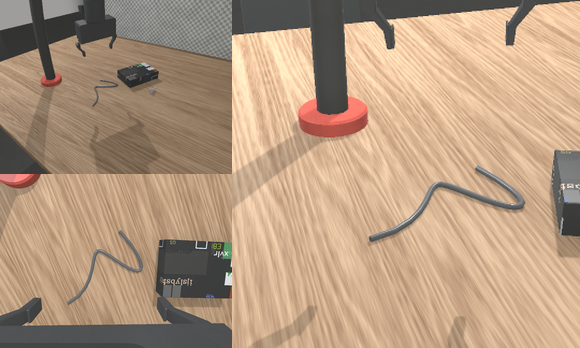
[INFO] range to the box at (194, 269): 272 mm
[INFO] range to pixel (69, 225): 285 mm
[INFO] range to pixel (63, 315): 304 mm
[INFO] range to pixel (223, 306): 326 mm
